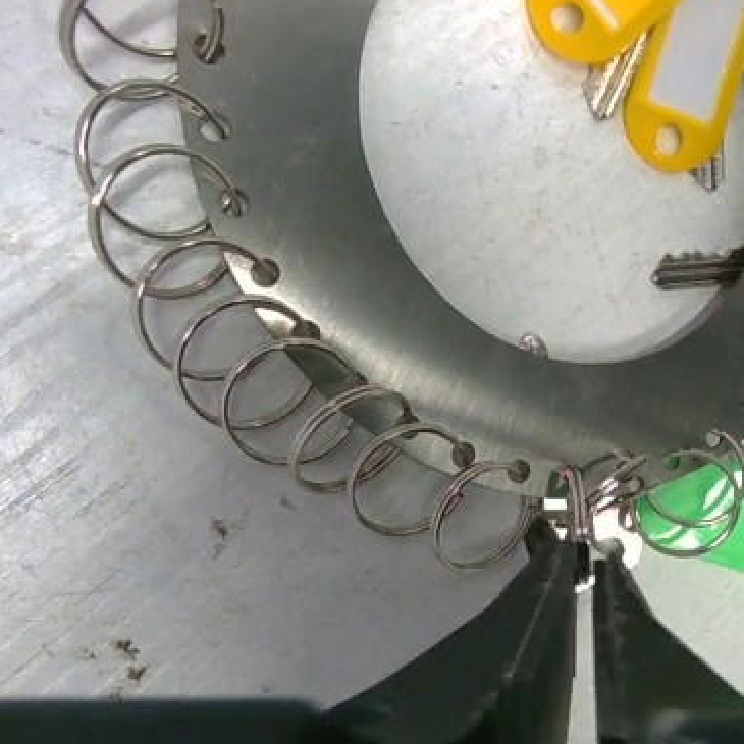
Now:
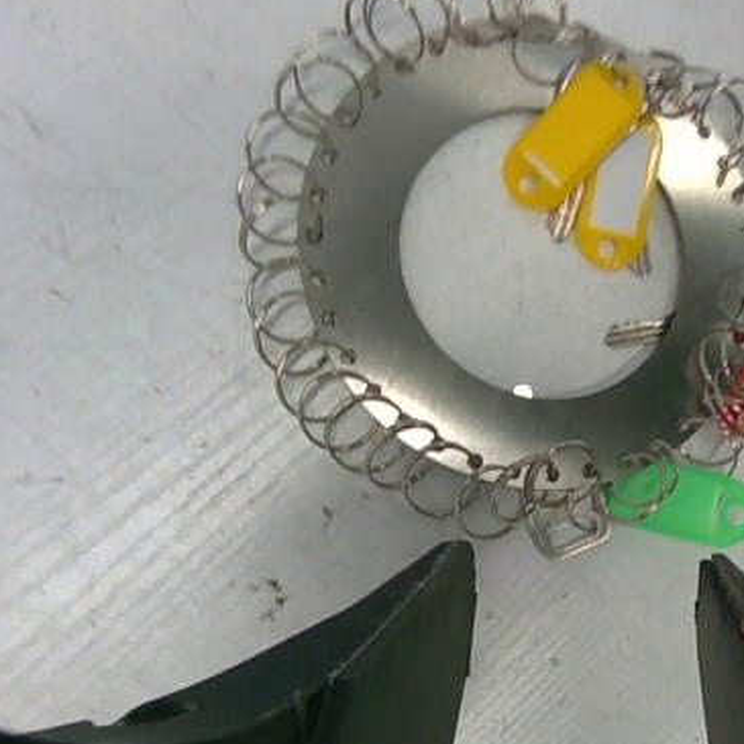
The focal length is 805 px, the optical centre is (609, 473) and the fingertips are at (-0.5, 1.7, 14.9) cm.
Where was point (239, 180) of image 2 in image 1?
out of view
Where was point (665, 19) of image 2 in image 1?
out of view
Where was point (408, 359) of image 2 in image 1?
[366, 285]
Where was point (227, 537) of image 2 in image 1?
[37, 572]
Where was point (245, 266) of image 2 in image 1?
[74, 86]
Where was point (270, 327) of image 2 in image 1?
[120, 206]
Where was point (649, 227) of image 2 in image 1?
[729, 114]
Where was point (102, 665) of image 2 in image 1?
out of view
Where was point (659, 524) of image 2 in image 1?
[719, 553]
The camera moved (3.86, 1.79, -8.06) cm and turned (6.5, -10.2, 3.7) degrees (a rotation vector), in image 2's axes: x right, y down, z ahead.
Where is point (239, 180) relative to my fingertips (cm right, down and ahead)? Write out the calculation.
In image 1: out of view, so can't triangulate
Estimated depth ≈ 21.5 cm
Right of the camera = (x − centre x) × depth / focal length = (239 − 609) × 21.5 / 805 = -9.9 cm
Down from the camera = (y − centre y) × depth / focal length = (180 − 473) × 21.5 / 805 = -7.8 cm
From the fingertips = (right, down, depth) − fingertips = (-9.9, -7.8, 21.5) − (-0.5, 1.7, 14.9) = (-9.4, -9.5, 6.6) cm
Between the fingers? no
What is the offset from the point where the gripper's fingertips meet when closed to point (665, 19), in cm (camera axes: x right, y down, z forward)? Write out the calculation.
In image 1: out of view, so can't triangulate
Estimated depth ≈ 25.6 cm
Right of the camera ≈ 1.8 cm
Down from the camera ≈ -14.6 cm
From the fingertips = (right, down, depth) − fingertips = (1.8, -14.6, 25.6) − (-0.5, 1.7, 14.9) = (2.3, -16.3, 10.7) cm
Between the fingers? no
